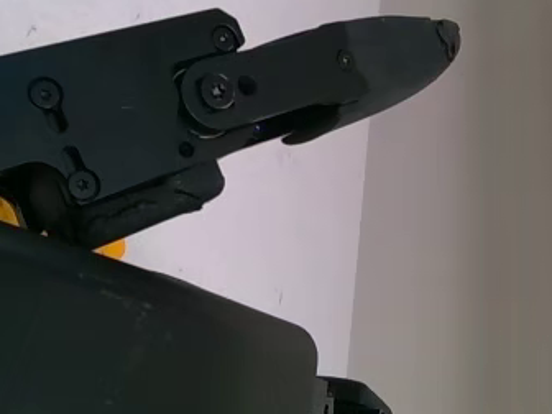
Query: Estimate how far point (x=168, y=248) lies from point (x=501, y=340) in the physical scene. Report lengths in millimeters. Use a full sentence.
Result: The straight-line distance between point (x=501, y=340) and point (x=168, y=248) is 338 millimeters.
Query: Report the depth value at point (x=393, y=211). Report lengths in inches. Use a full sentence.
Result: The camera is separated from point (x=393, y=211) by 24.6 inches.
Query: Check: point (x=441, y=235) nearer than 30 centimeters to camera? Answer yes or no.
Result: No
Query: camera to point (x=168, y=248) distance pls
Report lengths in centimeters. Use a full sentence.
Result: Point (x=168, y=248) lies at roughly 34.4 centimeters from the camera.
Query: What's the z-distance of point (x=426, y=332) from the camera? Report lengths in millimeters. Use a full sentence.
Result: Point (x=426, y=332) appears at a camera distance of 579 millimeters.
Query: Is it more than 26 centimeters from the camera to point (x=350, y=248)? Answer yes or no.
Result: Yes
